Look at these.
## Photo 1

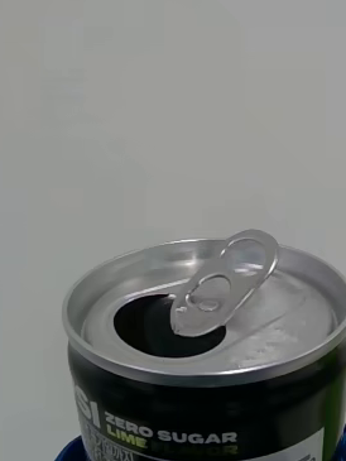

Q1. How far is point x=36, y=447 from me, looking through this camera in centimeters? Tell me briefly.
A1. Close to 31.0 centimetres.

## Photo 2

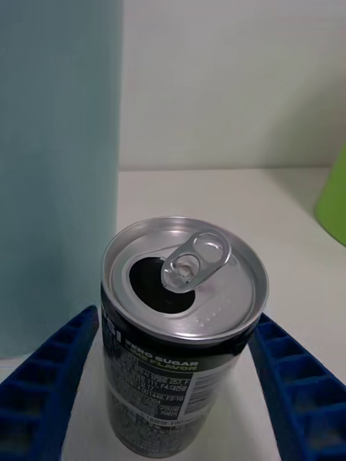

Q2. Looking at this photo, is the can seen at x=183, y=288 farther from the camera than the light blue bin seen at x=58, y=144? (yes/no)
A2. no

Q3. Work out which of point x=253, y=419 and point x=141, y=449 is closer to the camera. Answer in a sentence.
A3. It looks like point x=141, y=449 is nearer.

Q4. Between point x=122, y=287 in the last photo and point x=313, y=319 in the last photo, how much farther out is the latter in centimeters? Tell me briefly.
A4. Something like 12.6 centimetres.

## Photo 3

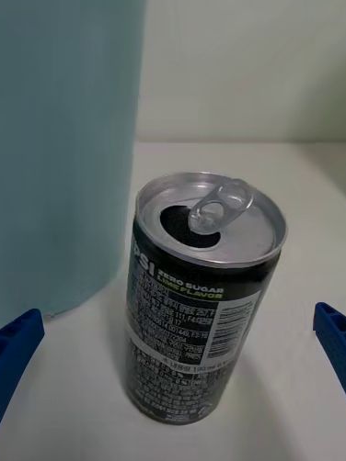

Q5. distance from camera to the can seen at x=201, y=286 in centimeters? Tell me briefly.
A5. About 10.8 centimetres.

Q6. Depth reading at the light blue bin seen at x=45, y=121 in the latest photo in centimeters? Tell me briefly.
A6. Roughly 13.5 centimetres from the viewpoint.

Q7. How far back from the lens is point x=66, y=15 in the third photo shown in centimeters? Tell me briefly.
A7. About 11.7 centimetres from the camera.

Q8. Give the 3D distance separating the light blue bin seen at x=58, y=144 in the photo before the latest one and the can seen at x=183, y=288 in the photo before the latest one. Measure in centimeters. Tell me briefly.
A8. ~7.3 centimetres

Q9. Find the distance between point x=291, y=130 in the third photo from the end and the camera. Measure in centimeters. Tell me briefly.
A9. About 28.9 centimetres from the camera.

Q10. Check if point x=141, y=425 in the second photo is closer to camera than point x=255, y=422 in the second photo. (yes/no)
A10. yes

